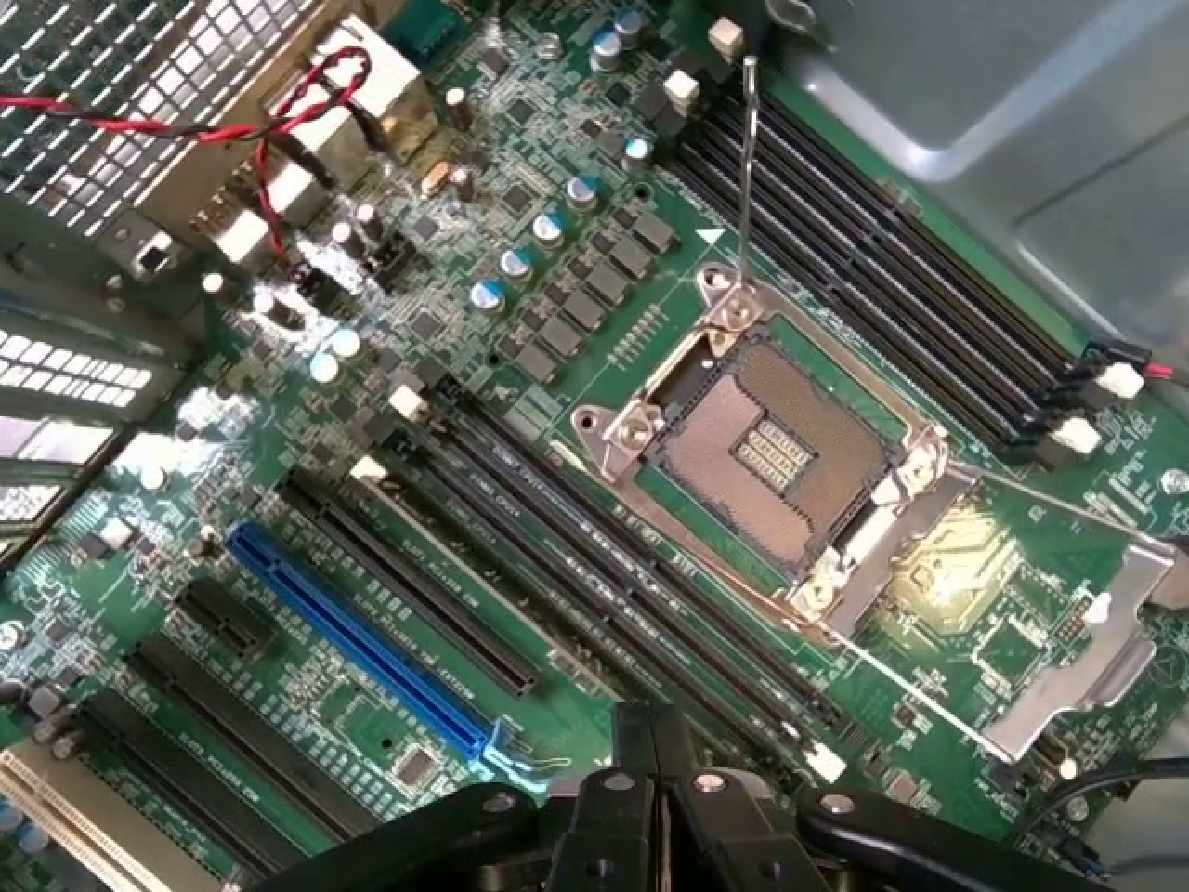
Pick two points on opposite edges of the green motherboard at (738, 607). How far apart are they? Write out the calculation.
Real size ≈ 25.0 cm
Edges: (320, 320), (1025, 804)
Size in pixels = √((1025 - 320)² + (804 - 320)²) = 855 px
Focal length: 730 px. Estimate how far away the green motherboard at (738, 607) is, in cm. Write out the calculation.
Depth = focal length × real size / size in pixels = 730 × 25.0 / 855 = 21.3 cm
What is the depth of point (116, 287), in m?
0.189
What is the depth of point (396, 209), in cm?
21.5
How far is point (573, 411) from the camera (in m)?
0.214
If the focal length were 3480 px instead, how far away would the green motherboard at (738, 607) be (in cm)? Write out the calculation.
Depth = focal length × real size / size in pixels = 3480 × 25.0 / 855 = 101.8 cm
